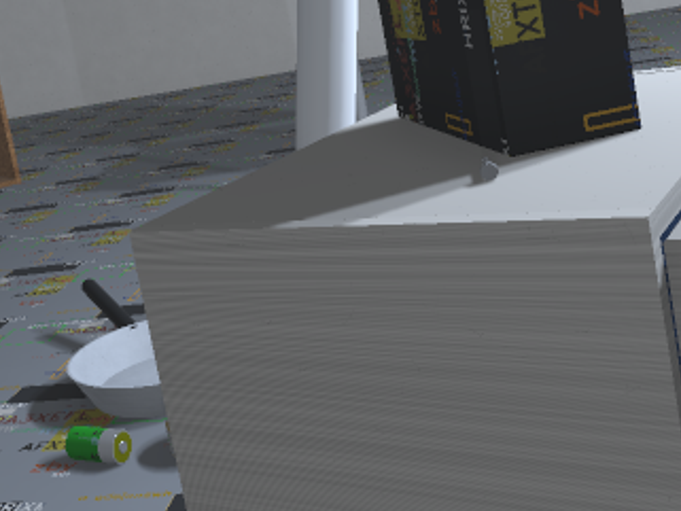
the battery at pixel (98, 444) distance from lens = 108.7 centimetres
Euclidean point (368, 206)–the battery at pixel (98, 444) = 72.1 centimetres
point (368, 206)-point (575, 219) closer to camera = Point (575, 219)
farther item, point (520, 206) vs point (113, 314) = Point (113, 314)
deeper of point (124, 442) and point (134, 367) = Point (134, 367)
